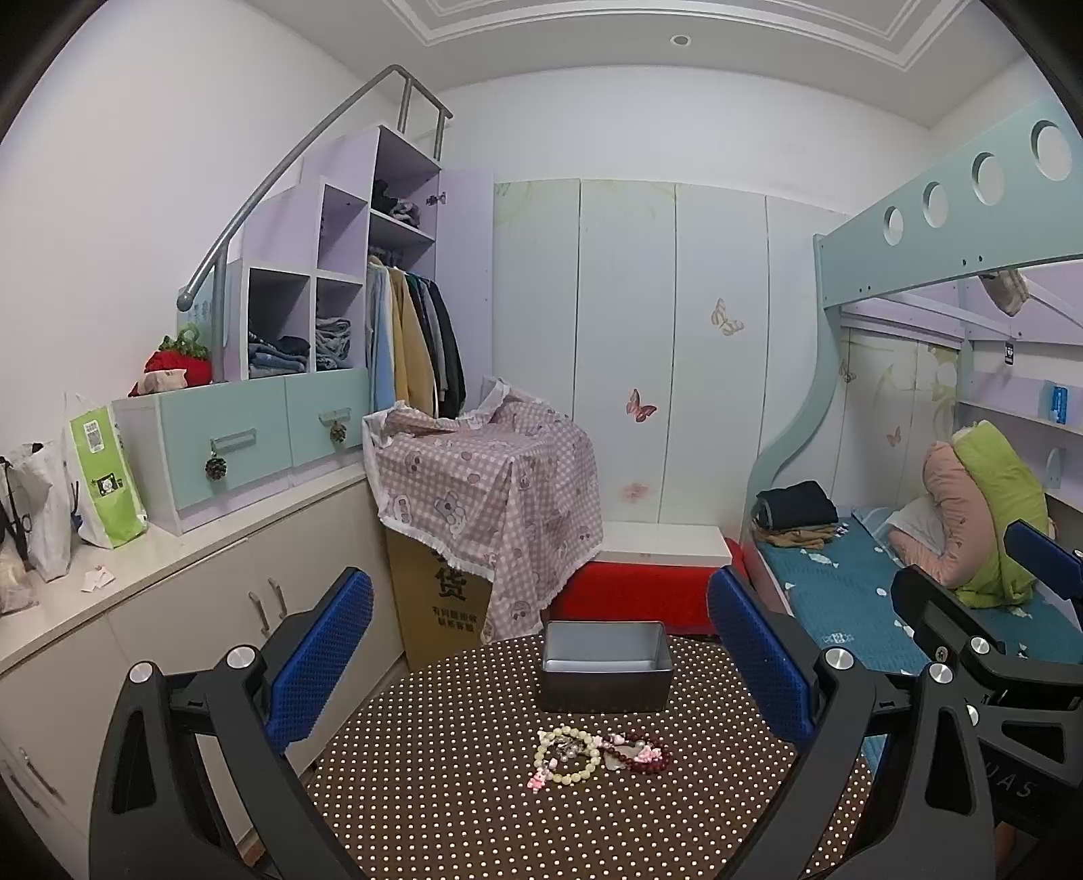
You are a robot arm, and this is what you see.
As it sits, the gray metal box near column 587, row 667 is seven centimetres tall.
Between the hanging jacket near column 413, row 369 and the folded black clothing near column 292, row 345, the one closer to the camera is the folded black clothing.
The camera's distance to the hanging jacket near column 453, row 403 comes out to one hundred sixty-three centimetres.
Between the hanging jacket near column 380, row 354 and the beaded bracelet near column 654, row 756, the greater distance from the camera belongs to the hanging jacket.
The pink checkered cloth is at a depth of one hundred five centimetres.
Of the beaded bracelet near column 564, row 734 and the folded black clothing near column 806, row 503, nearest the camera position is the beaded bracelet.
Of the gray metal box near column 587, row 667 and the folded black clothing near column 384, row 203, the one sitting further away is the folded black clothing.
